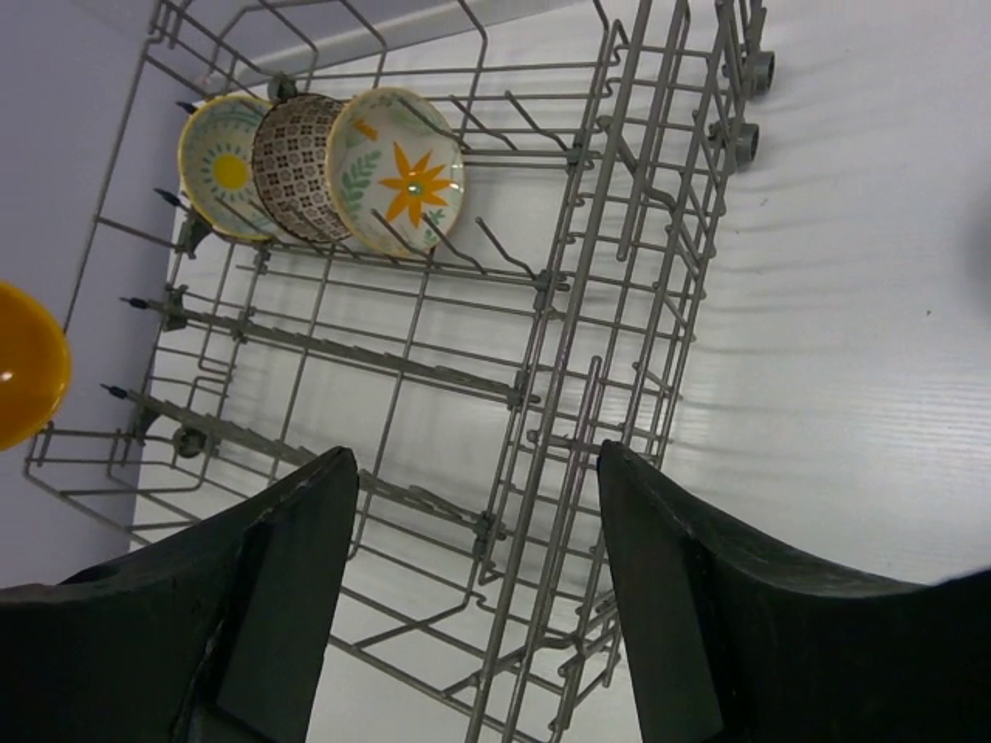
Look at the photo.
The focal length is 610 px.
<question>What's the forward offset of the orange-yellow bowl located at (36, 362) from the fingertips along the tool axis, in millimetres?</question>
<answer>177</answer>
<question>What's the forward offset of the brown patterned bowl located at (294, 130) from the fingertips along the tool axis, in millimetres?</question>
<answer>351</answer>
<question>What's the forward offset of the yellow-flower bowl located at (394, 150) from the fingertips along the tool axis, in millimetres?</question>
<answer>374</answer>
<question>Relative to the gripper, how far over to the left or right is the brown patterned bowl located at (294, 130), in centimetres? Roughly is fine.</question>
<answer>14 left</answer>
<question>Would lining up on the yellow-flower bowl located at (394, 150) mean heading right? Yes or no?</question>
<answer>No.</answer>
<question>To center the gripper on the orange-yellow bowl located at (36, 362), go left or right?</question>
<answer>left</answer>
